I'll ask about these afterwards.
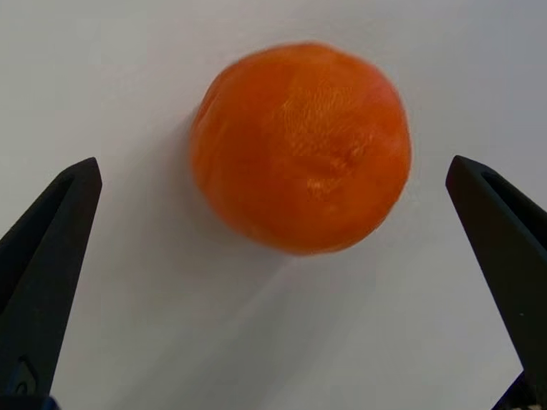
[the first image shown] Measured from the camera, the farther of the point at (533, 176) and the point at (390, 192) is the point at (533, 176).
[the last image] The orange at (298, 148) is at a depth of 5.1 inches.
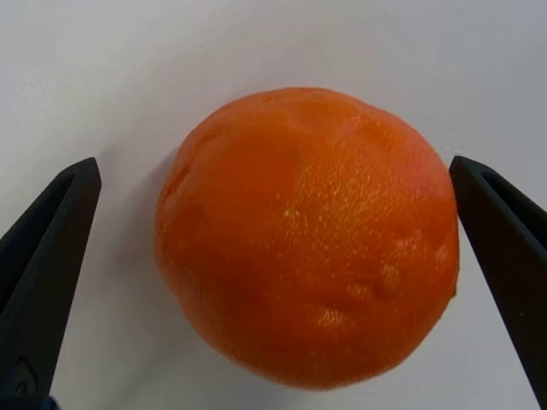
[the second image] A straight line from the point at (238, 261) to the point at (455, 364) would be 6.0 inches long.
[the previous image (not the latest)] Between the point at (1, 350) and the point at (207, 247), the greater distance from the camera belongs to the point at (207, 247).
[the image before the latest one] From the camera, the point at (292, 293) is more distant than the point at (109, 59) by 1.4 inches.
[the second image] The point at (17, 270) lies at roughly 3.3 inches from the camera.
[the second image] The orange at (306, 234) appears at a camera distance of 3.4 inches.
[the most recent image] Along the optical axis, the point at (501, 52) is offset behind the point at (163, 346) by 1.1 inches.
